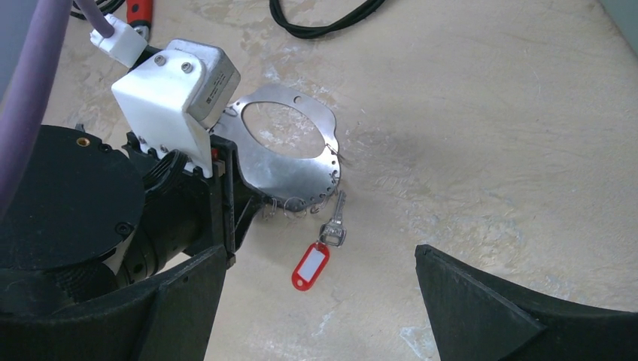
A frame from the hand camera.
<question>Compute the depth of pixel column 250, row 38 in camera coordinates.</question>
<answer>15.4 inches.</answer>
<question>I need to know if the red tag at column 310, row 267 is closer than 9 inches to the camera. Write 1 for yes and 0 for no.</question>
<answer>0</answer>
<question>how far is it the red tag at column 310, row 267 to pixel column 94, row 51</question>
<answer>19.1 inches.</answer>
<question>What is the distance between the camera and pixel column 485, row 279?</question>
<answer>3.8 inches.</answer>
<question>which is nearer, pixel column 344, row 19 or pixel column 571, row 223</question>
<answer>Pixel column 571, row 223.</answer>
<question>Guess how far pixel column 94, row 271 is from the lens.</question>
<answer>5.1 inches.</answer>
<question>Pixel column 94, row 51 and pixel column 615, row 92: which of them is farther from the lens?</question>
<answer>Pixel column 94, row 51.</answer>
